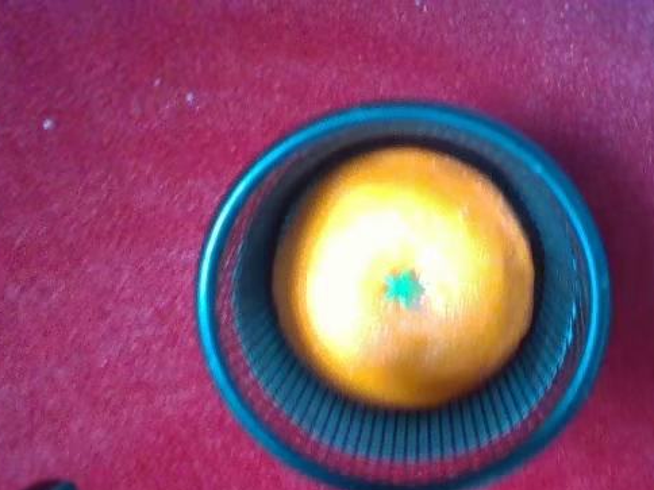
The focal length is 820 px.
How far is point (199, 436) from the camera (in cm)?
28.6
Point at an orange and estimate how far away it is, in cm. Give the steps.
Location: (403, 269)
Endpoints: (295, 350), (511, 207)
Span in pixels = √((511 - 295)² + (350 - 207)²) = 259 px
Real span ≈ 6.7 cm
Distance = focal length · real span / span in pixels = 820 · 6.7 / 259 = 21.2 cm
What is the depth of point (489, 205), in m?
0.210
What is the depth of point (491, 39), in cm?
25.4
